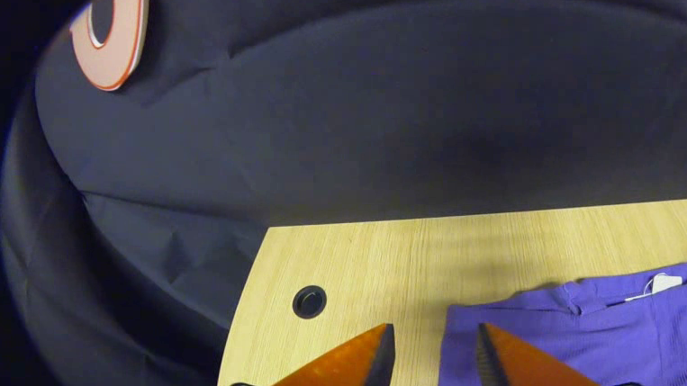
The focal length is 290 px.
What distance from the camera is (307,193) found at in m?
0.450

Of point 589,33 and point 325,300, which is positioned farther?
point 325,300

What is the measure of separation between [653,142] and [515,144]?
17.1 centimetres

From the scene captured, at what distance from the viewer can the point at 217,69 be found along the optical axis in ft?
0.888

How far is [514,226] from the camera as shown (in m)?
0.387

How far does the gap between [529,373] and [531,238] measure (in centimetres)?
36.6

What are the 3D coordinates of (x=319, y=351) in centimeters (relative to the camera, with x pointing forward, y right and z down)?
(35.4, -5.1, 24.9)

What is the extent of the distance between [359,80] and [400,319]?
0.331m

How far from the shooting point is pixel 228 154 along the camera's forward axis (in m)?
0.412

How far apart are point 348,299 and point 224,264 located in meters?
0.453

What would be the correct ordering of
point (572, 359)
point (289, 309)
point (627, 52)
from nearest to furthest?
point (627, 52), point (572, 359), point (289, 309)

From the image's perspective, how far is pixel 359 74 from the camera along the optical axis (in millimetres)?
243

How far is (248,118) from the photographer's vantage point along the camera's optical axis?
0.335 metres

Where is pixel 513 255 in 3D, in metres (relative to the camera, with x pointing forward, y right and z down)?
(0.356, 0.245, 0.104)

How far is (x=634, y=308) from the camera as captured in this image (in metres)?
0.191

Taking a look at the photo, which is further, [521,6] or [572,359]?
[572,359]

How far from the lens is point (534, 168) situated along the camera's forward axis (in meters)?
0.279

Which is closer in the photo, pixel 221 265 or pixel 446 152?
pixel 446 152

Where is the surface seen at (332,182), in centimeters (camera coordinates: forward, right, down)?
(40.8, -1.6, -1.7)

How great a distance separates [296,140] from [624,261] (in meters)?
0.504

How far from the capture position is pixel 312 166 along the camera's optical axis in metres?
0.385

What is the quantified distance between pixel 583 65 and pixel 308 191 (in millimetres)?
395

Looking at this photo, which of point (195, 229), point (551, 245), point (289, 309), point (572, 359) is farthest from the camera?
point (195, 229)
